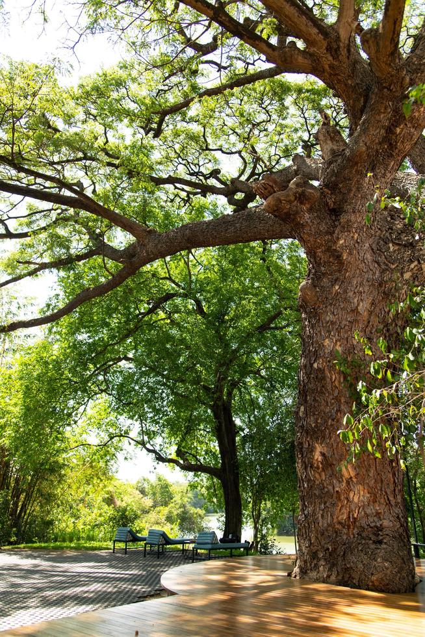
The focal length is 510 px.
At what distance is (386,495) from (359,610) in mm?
1341

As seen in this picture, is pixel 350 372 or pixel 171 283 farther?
pixel 171 283

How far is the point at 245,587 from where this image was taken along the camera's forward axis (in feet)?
15.6

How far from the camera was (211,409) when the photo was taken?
12.1 metres

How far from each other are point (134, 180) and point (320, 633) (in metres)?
7.42

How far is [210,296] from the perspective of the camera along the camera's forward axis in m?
12.5

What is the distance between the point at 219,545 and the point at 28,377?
20.0 feet

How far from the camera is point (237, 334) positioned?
38.3 ft

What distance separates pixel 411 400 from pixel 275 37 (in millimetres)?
6414

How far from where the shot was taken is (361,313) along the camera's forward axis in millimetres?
5246

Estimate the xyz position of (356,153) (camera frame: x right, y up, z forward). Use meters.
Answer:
(1.58, 1.81, 5.56)

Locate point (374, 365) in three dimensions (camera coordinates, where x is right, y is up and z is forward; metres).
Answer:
(0.87, -0.25, 2.72)

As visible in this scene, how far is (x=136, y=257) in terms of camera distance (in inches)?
304

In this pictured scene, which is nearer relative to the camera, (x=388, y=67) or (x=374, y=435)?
(x=374, y=435)

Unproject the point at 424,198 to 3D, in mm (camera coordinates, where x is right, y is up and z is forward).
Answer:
(1475, 833, 3518)

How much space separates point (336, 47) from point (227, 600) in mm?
5662

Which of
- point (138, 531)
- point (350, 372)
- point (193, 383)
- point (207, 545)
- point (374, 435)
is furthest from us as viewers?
point (138, 531)

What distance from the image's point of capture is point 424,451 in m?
2.83

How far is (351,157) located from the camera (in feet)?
18.3

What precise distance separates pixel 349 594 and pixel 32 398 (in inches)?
363

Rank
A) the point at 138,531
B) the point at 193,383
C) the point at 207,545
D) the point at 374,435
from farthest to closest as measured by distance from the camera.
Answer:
the point at 138,531 > the point at 193,383 > the point at 207,545 > the point at 374,435

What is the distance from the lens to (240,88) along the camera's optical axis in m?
10.2

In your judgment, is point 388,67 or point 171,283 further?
point 171,283
